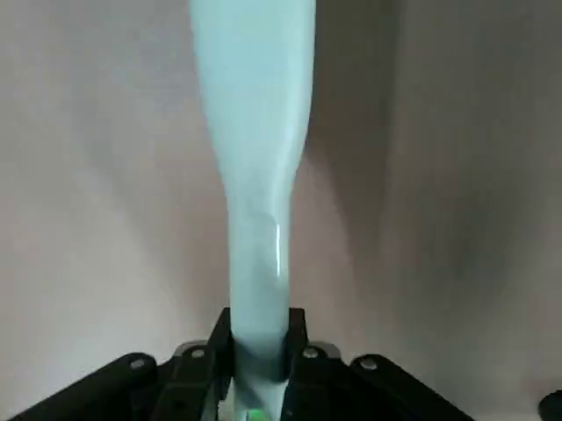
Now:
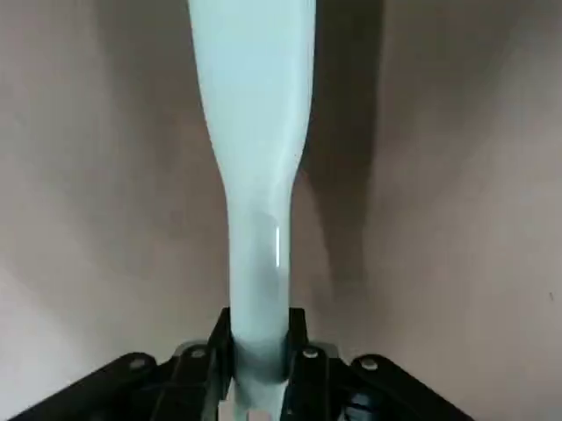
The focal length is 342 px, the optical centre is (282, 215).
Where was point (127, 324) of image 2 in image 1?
[305, 252]
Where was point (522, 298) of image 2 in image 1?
out of view
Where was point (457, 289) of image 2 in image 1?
out of view
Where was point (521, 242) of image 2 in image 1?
out of view
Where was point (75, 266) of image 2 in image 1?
hidden
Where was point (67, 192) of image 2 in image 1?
hidden
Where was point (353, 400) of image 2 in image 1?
on the gripper
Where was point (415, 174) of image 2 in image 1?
out of view
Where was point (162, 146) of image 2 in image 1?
[413, 31]
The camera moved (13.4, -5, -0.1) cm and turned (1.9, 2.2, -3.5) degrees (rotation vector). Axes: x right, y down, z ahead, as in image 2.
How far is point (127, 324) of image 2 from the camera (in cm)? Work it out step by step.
Same point in image 1: (305, 252)
Lens distortion: small
Without the rotation = (305, 252) rotated by (-1.9, -2.2, 3.5) degrees = (289, 264)
Shift in x = 289 − 127 = 162 px
Pixels from centre = 289 − 282 = 7 px
Depth = (focal length × move right − pixels from centre × move ahead) / shift = (342 × 13.4 − 7 × (-0.1)) / 162 = (4582.8 − (-0.7)) / 162 = 4583.5 / 162 = 28.3 cm
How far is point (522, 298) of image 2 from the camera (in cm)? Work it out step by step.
Same point in image 1: out of view, so can't triangulate
Depth by eye ≈ 24.4 cm
